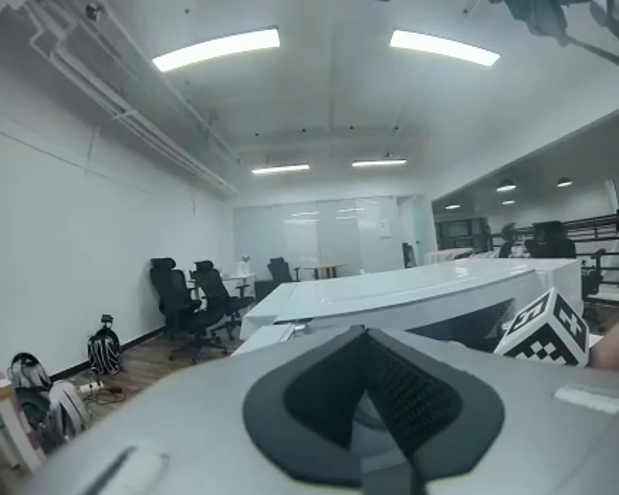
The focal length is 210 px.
Query: What's the distance from my viewpoint to the point at (389, 118)?
A: 10.6 m
B: 6.5 m
C: 17.2 m
D: 4.0 m
Result: D
Query: Where along the depth axis is the point at (233, 224), counting from the camera?
A: 6.1 m
B: 10.9 m
Result: A
Query: The point at (389, 118) is how far from the point at (362, 175)?
A: 4.0 m
B: 8.6 m
C: 1.9 m
Result: C
Query: depth check: the point at (362, 175) vs the point at (402, 111), which is farther
A: the point at (402, 111)
B: the point at (362, 175)
Result: B
Query: For this image, determine the depth of the point at (320, 190).
A: 3.1 m
B: 5.9 m
C: 11.1 m
Result: B
Query: Please tell me the depth of the point at (183, 291) as seen from the camera.
A: 1.2 m
B: 1.9 m
C: 4.3 m
D: 2.8 m
Result: D
Query: I'd like the distance from the camera to the point at (437, 200).
A: 23.6 m
B: 8.4 m
C: 5.0 m
D: 14.1 m
Result: C
